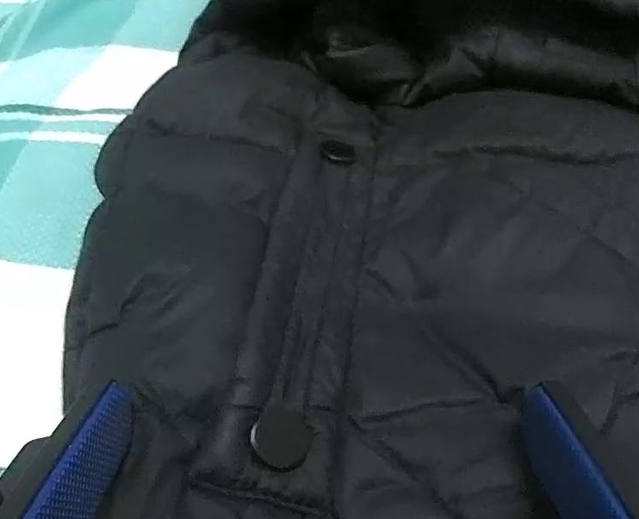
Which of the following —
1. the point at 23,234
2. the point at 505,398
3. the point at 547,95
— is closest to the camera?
the point at 505,398

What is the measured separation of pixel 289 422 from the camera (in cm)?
11.7

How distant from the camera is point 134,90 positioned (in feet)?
0.797

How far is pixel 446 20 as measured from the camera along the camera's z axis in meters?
0.229

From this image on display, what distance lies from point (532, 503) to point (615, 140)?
154 mm

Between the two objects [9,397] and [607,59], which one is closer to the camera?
[9,397]

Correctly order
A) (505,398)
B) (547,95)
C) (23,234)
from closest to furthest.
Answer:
1. (505,398)
2. (23,234)
3. (547,95)

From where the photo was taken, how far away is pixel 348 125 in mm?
206

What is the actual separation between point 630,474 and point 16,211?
0.213 meters

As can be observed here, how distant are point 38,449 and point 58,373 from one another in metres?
0.068

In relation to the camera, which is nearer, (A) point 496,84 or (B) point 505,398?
(B) point 505,398

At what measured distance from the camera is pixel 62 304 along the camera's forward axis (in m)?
0.162

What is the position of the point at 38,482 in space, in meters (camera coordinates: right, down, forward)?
(-0.047, 0.038, 0.075)

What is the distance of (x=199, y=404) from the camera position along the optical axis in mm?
120

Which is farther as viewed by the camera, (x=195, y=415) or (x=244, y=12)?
(x=244, y=12)

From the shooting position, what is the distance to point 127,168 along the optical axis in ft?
0.547

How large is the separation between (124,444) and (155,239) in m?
0.061

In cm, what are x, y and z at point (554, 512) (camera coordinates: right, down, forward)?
(5.3, 5.7, 10.2)

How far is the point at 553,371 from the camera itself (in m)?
0.125

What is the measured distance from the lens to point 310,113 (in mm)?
202

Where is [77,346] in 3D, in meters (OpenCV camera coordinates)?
(-0.067, 0.024, 0.134)

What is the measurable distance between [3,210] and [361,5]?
18.2cm

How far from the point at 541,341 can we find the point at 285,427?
0.070 m
